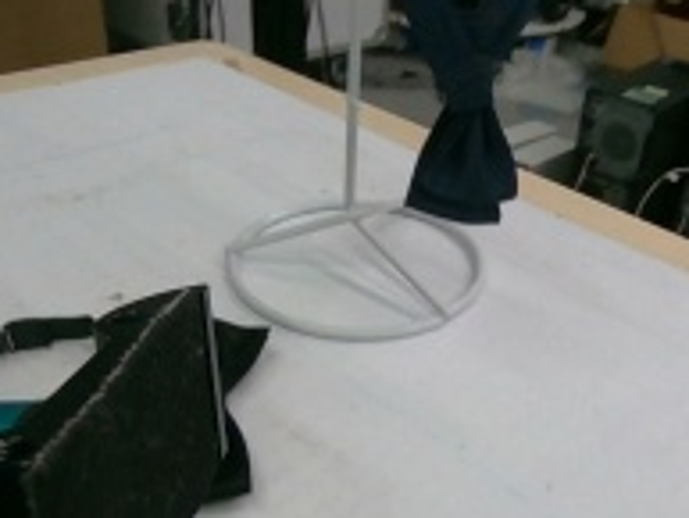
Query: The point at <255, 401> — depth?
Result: Roughly 33.1 centimeters
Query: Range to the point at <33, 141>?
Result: Roughly 55.6 centimeters
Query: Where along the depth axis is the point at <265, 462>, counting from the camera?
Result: Roughly 30.1 centimeters
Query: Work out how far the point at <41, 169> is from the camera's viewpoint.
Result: Roughly 52.0 centimeters
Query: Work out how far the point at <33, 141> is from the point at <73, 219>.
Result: Roughly 12.2 centimeters
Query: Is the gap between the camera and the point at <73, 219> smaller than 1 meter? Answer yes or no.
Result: Yes
